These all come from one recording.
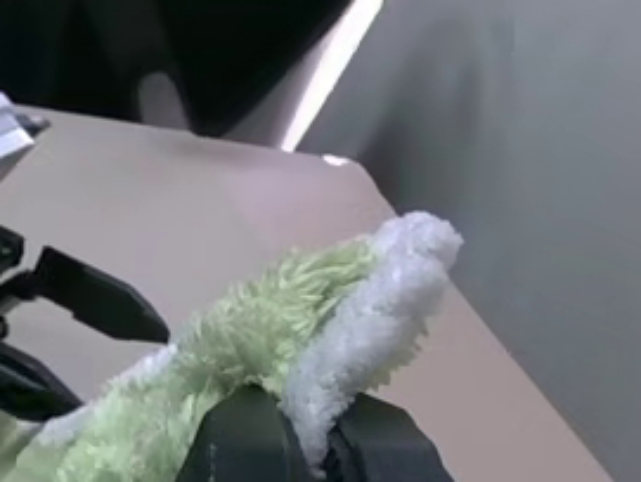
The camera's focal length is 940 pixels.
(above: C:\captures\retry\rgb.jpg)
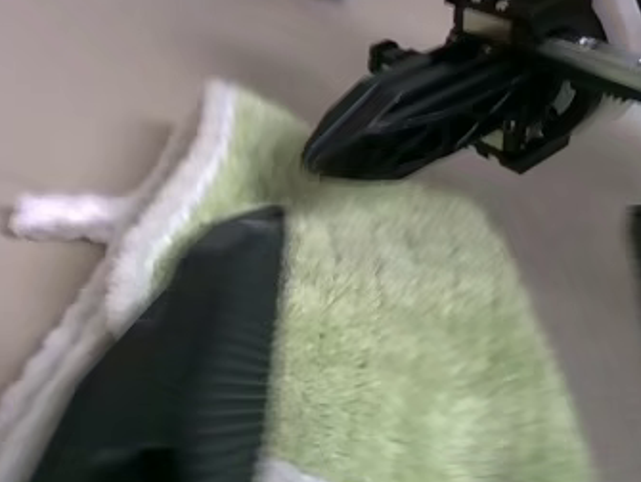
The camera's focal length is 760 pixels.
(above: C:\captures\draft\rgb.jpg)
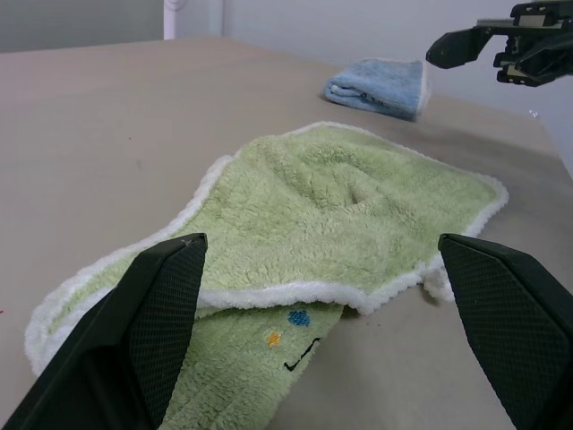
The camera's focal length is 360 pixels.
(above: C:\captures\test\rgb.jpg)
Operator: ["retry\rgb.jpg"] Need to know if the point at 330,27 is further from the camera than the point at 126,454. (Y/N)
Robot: Y
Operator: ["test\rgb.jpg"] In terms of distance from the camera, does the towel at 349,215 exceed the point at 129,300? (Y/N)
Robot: Y
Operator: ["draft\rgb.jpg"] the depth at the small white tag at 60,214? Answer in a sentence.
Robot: The small white tag at 60,214 sits 206 mm from the camera.
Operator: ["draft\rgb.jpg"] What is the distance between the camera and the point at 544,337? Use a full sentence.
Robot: The camera's distance to the point at 544,337 comes out to 245 mm.
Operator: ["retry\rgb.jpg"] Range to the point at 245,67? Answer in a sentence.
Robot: The z-distance from the camera to the point at 245,67 is 976 mm.
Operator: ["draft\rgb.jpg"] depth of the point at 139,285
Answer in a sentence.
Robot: The point at 139,285 lies at roughly 189 mm from the camera.
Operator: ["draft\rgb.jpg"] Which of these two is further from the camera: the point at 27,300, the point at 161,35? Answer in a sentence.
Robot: Of the point at 27,300 and the point at 161,35, the one sitting further away is the point at 161,35.
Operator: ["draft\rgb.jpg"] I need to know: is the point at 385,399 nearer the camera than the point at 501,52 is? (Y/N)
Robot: Y
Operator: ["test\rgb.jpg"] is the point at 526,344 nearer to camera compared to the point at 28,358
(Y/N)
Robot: Y
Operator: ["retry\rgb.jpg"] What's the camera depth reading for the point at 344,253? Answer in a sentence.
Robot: From the lens, the point at 344,253 is about 100 mm away.
